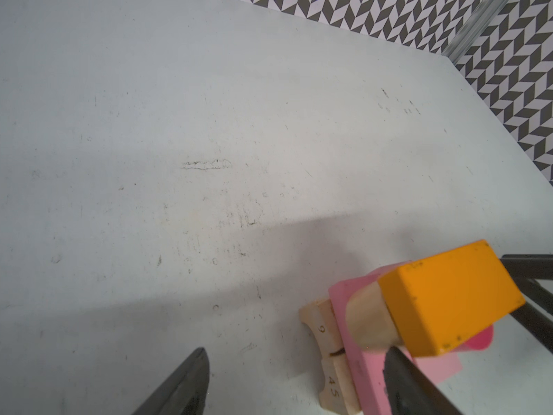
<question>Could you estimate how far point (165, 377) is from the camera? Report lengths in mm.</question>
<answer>126 mm</answer>
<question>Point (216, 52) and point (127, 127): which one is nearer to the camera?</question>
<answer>Point (127, 127)</answer>
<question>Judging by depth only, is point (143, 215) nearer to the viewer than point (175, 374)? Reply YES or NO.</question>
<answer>NO</answer>
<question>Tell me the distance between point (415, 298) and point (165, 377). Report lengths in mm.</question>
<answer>134 mm</answer>
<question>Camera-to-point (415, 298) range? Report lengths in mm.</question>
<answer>78 mm</answer>
